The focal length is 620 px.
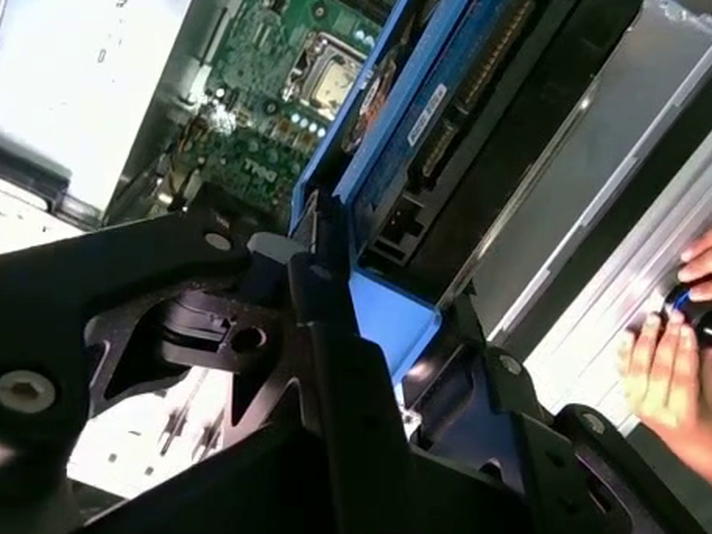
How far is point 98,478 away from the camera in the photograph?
2.053 feet

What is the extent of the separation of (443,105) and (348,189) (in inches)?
1.48

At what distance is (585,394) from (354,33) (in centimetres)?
40.4

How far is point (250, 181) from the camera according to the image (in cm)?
48.4

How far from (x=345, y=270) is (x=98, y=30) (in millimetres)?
250

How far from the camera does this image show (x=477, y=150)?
5.07 inches

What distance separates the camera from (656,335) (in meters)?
0.551

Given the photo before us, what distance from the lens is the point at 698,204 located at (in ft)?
1.736

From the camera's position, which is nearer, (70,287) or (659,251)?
(70,287)

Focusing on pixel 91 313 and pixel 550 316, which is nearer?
pixel 91 313

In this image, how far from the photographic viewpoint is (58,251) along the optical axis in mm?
87

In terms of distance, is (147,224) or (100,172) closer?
(147,224)

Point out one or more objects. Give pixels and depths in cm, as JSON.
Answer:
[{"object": "disk", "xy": [479, 105], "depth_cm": 12.5}]

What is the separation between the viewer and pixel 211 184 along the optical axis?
44.4 cm

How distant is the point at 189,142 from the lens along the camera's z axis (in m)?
0.469

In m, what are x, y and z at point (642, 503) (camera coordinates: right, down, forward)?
(0.049, 0.040, 0.103)

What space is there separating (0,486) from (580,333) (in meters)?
0.573

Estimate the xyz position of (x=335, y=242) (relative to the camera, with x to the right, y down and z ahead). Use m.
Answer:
(-0.004, -0.005, 0.131)
